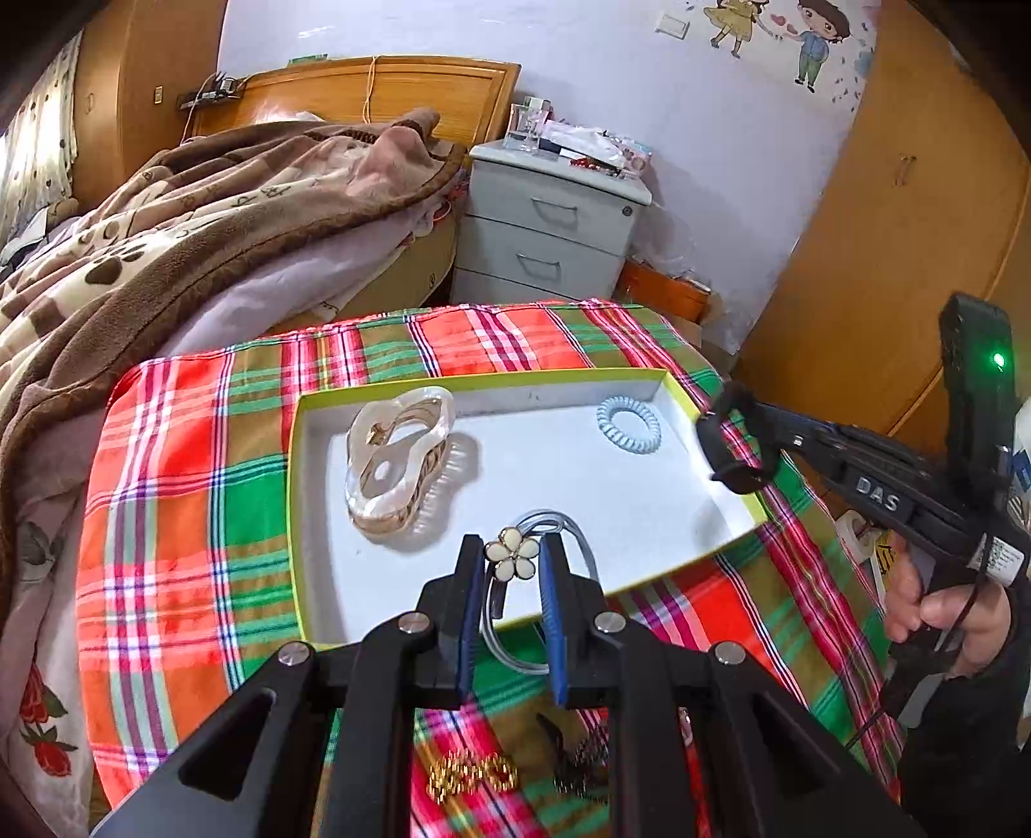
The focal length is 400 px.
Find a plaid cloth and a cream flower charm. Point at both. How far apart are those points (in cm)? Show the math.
Plaid cloth: pixel (202, 632), depth ≈ 14.0 cm
Cream flower charm: pixel (510, 554), depth ≈ 11.8 cm
Gap across the image ≈ 17.0 cm
Depth gap = 14.0 - 11.8 = 2.2 cm
Distance = sqrt(gap across the image^2 + depth gap^2) = sqrt(17.0^2 + 2.2^2) = 17.1 cm
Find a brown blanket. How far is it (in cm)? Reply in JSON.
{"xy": [234, 199], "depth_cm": 57.5}
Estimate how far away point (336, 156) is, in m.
0.709
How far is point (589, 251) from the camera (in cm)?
80.9
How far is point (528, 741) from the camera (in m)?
0.149
